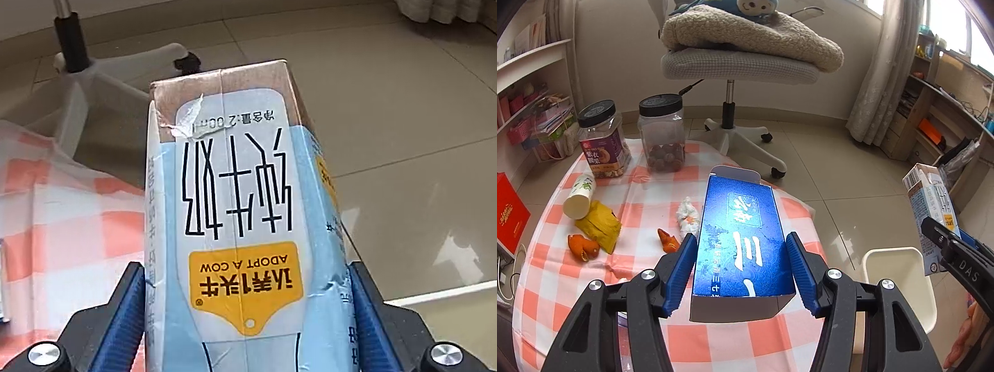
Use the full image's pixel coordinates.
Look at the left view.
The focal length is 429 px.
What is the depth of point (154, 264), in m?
0.107
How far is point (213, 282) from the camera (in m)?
0.102
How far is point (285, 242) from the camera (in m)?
0.105
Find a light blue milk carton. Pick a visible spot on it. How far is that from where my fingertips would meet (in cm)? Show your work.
Where the fingertips would meet: pixel (252, 285), depth ≈ 12.9 cm
Light blue milk carton: pixel (248, 268), depth ≈ 10.3 cm
Ahead = object depth - fingertip depth = 10.3 - 12.9 = -2.6 cm
Right of the fingertips ≈ -0.1 cm
Down from the fingertips ≈ -1.2 cm
Straight-line distance = √(ahead² + right² + down²) = √((-2.6)² + (-0.1)² + (-1.2)²) = 2.9 cm
